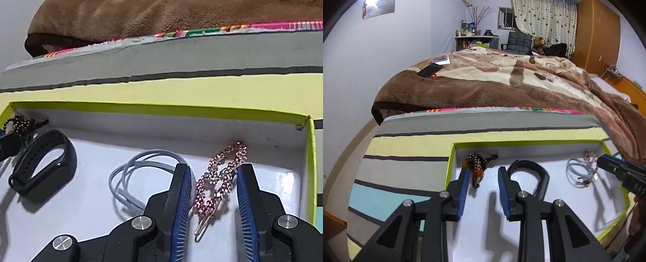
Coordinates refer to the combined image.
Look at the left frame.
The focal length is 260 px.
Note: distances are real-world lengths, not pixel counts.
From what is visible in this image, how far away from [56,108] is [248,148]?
15.9cm

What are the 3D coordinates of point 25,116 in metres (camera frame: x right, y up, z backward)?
(-0.138, 0.011, -0.238)

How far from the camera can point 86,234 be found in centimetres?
16.0

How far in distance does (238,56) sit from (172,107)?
0.293 ft

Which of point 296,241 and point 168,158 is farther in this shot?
point 168,158

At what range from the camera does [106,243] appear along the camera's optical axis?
0.245 feet

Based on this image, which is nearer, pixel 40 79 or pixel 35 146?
pixel 35 146

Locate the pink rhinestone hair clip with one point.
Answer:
[220,179]

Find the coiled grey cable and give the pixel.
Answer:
(140,174)

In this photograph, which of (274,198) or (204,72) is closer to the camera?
(274,198)

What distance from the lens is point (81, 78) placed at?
27.4 cm

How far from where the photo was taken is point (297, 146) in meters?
0.131

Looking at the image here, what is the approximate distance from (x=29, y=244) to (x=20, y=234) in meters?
0.015

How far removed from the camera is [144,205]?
0.148 metres

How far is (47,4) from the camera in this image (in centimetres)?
67.7

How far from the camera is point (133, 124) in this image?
0.596ft

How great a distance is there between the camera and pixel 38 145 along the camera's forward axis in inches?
8.38

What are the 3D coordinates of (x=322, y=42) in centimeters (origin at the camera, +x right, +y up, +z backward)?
(13.2, 7.3, -17.9)

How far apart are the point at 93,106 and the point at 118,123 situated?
0.024 m
